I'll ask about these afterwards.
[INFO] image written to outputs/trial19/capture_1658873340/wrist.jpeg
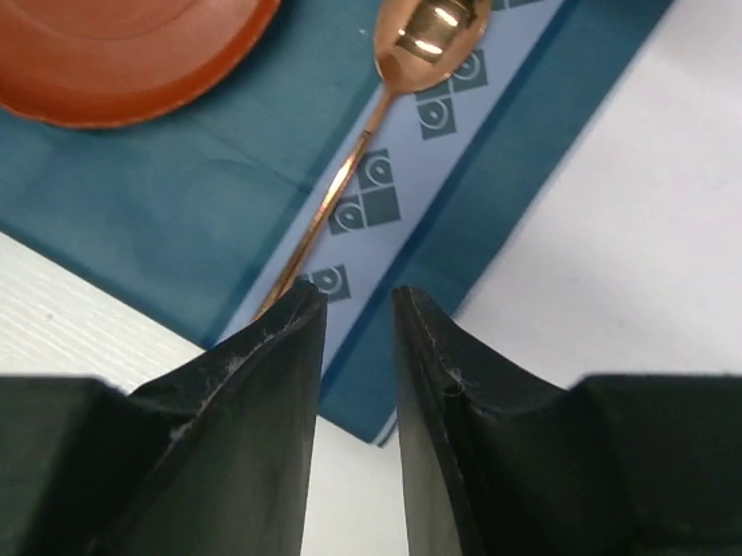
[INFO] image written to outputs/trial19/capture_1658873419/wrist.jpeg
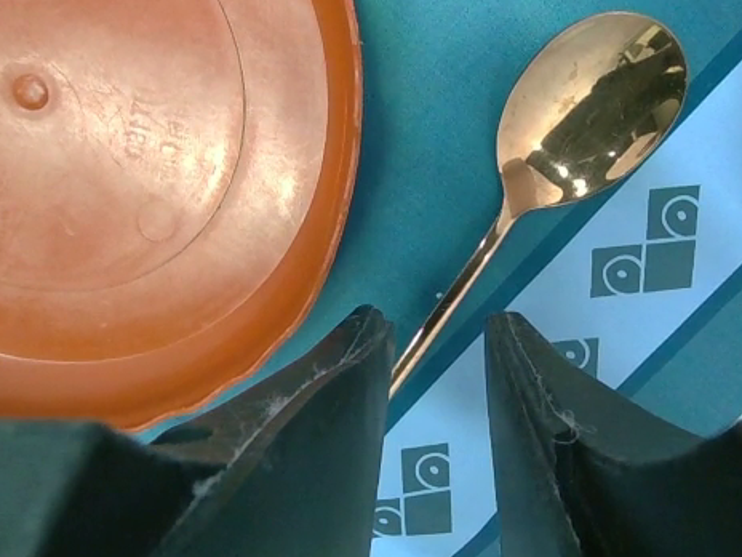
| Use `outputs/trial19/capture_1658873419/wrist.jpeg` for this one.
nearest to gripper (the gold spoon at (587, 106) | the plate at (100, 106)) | The gold spoon |
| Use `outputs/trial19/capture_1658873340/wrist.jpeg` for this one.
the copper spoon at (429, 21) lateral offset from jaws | Right: 2.6 centimeters |
